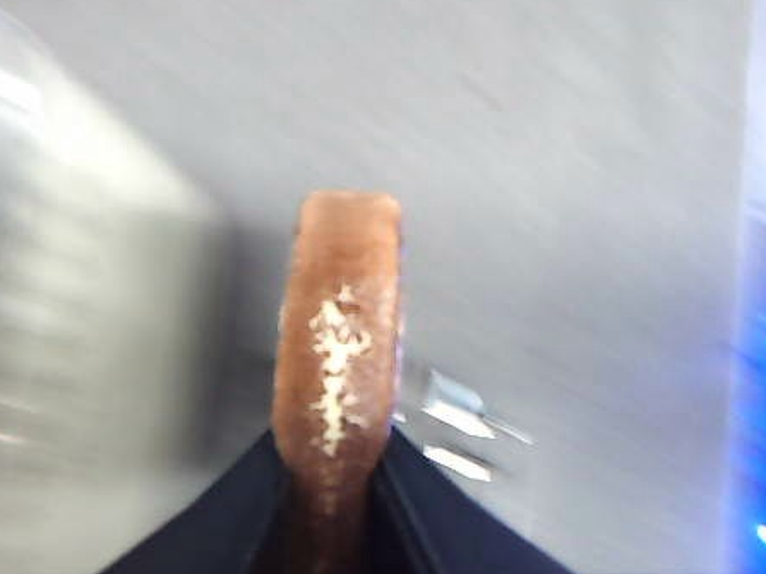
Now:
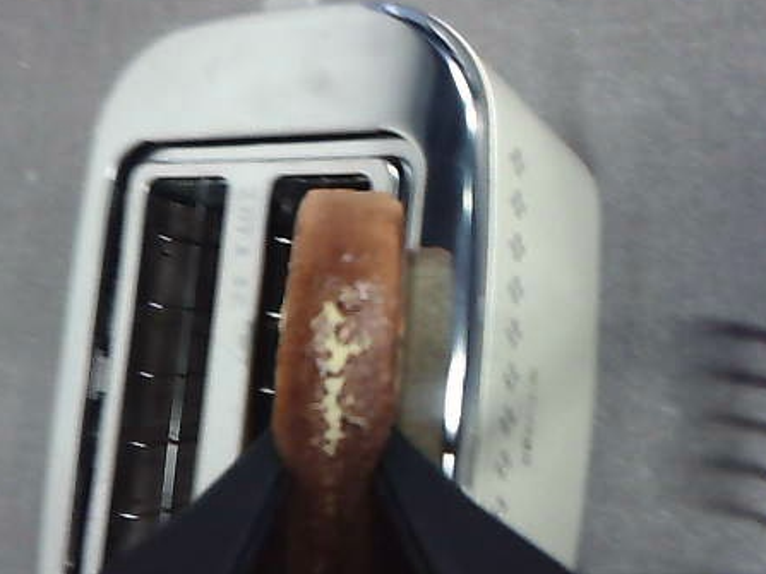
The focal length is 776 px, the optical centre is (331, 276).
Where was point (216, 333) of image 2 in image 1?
out of view
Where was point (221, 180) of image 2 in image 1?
out of view
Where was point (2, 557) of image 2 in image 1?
out of view
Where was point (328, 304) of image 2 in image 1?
moved
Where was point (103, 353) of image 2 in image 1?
out of view
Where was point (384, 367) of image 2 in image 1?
moved
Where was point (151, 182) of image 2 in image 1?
out of view
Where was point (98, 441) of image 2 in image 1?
out of view
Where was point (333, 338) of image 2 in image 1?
moved
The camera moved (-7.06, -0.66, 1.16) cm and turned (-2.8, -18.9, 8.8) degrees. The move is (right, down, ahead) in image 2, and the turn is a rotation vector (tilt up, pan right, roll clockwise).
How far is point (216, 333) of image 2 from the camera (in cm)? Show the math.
Same point in image 1: out of view, so can't triangulate
Depth by eye ≈ 25.4 cm
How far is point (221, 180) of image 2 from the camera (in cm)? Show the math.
Same point in image 1: out of view, so can't triangulate
Depth by eye ≈ 26.4 cm
